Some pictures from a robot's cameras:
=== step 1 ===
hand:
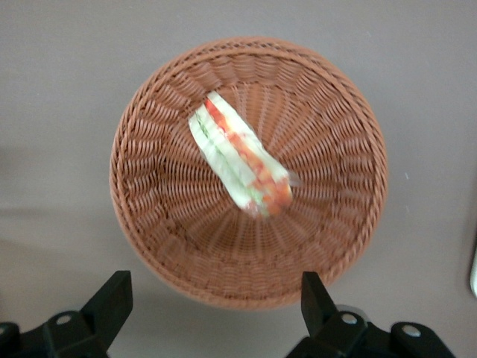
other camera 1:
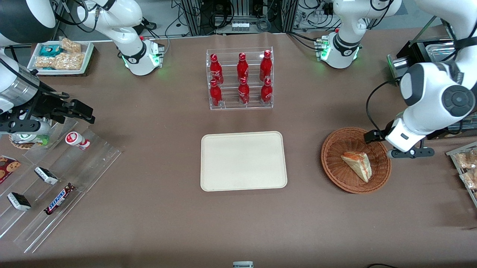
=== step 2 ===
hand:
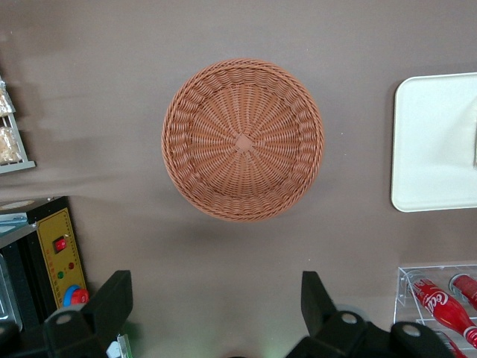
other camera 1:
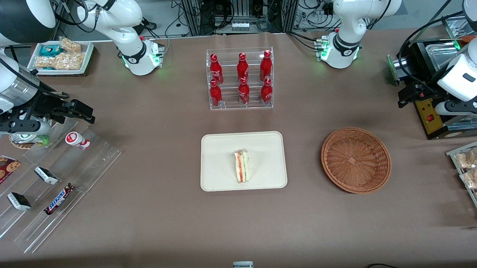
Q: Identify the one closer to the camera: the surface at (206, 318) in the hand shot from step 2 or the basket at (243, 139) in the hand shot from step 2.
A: The nearer one is the basket at (243, 139) in the hand shot from step 2.
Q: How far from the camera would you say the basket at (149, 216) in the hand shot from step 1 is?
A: Roughly 34.1 cm from the viewpoint.
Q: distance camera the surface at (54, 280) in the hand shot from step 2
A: 54.1 cm or so.
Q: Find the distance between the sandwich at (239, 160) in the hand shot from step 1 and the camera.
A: That's 24.4 cm.
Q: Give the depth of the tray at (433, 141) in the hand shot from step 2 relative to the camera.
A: It's roughly 57.0 cm from the lens.
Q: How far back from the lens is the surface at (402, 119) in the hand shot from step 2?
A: The surface at (402, 119) in the hand shot from step 2 sits about 56.2 cm away.
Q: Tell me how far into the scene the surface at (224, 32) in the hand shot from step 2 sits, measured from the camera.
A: It's roughly 53.6 cm from the lens.
